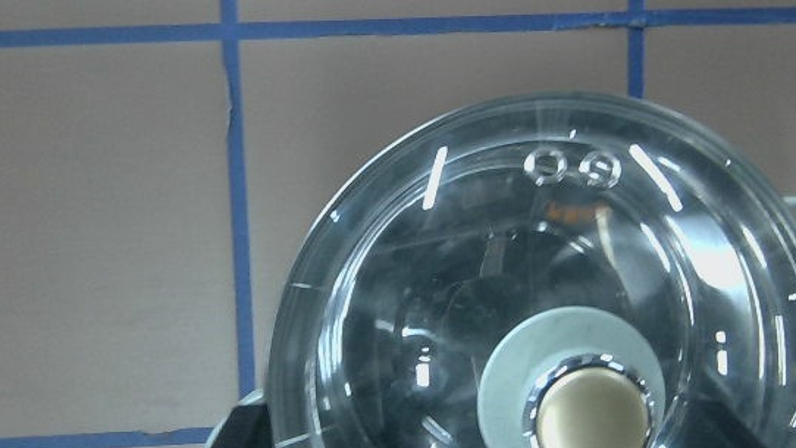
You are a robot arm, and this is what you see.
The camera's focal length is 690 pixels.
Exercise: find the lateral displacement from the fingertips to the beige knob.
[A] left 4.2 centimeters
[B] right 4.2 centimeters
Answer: B
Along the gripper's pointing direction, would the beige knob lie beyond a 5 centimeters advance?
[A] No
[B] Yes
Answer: B
